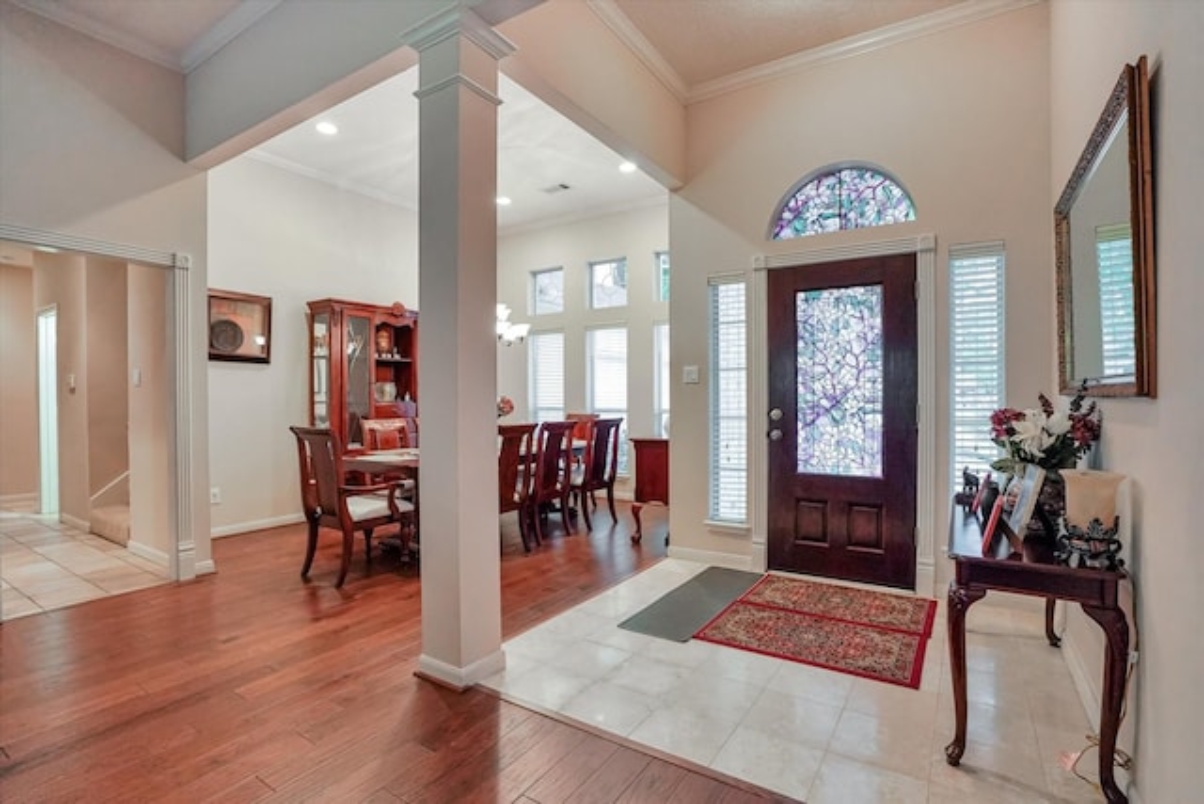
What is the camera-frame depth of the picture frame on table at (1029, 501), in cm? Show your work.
Opposite edges: (1035, 465), (1015, 535)
Real span parallel to the image plane ≈ 24.7 cm
Span in pixels = sqrt((1035 - 1015)^2 + (535 - 465)^2) = 73 px
Focal length ≈ 590 px
Distance = focal length * real span / span in pixels = 590 * 24.7 / 73 = 199.6 cm
